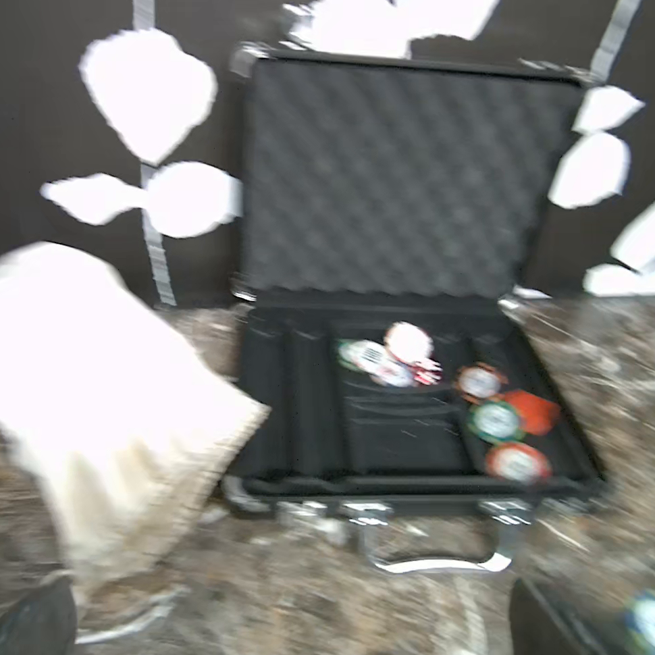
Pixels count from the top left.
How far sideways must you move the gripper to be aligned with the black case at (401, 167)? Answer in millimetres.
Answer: About 102 mm to the right.
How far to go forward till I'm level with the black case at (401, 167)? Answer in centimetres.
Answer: 37.0 cm ahead.
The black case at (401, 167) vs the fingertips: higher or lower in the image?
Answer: The black case at (401, 167) is higher in the image.
